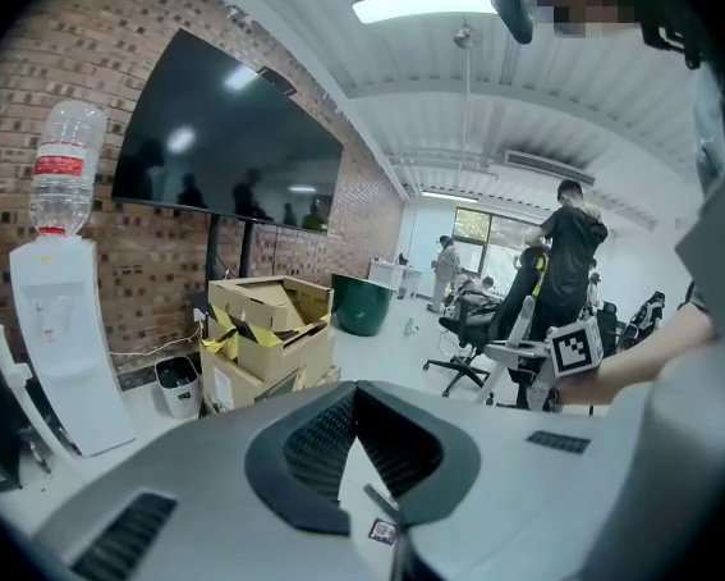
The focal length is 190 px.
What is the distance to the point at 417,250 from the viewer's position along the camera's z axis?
17.079 feet

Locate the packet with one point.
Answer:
(384, 533)

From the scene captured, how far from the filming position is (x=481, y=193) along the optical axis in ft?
13.560

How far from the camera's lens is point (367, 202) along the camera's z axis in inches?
120.53

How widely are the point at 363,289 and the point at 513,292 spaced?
1371 mm

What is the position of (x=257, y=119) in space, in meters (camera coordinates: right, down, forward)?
(-0.532, -0.866, 0.706)

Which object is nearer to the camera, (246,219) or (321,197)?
(246,219)

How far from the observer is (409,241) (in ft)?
17.211

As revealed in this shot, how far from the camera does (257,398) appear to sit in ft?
1.695

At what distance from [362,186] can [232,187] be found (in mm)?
2357

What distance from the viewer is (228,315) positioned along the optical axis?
1.816 feet

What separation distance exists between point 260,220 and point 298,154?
49.7 cm

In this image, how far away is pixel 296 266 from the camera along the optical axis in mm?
1932

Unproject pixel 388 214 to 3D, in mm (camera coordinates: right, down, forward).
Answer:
(576, -1706, 4119)

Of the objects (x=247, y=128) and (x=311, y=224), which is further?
(x=311, y=224)

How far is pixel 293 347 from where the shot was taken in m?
0.640

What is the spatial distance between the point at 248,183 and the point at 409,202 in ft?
16.513

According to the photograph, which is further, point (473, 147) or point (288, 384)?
point (473, 147)
